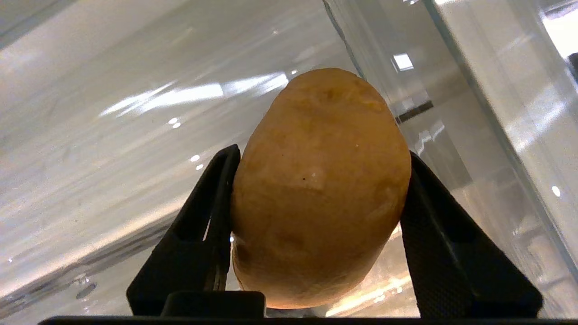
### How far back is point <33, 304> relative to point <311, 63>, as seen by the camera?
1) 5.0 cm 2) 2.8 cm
1) 5.0 cm

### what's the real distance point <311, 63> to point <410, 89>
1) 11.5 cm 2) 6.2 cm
2) 6.2 cm

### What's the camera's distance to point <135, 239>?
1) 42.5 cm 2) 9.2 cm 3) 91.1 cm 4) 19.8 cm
4) 19.8 cm

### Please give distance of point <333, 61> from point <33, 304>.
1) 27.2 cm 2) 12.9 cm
1) 27.2 cm

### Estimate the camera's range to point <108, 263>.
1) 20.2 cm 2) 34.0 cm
1) 20.2 cm

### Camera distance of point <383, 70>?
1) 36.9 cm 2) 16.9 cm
2) 16.9 cm

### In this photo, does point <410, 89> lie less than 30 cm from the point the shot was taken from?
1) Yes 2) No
1) Yes

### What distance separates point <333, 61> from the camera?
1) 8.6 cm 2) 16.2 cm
2) 16.2 cm

